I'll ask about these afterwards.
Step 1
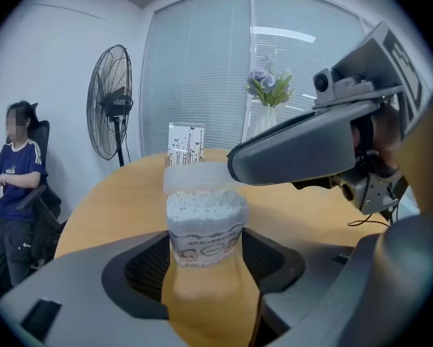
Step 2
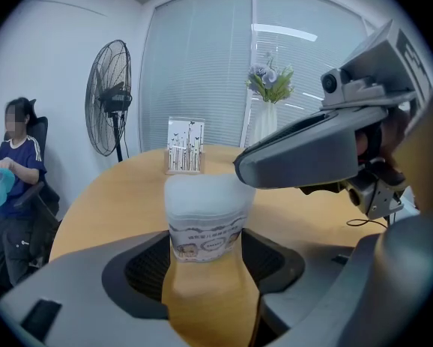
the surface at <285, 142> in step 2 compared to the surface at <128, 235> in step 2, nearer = The surface at <285, 142> in step 2.
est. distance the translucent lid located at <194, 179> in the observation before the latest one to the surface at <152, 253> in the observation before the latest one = 0.067 metres.
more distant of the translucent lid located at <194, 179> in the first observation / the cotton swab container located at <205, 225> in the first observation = The translucent lid.
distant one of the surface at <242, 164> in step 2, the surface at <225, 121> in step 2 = The surface at <225, 121> in step 2.
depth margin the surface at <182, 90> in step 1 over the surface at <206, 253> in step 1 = 0.737 metres.
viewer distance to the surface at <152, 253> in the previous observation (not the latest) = 0.059 metres.
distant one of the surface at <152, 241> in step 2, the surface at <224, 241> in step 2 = The surface at <224, 241> in step 2.
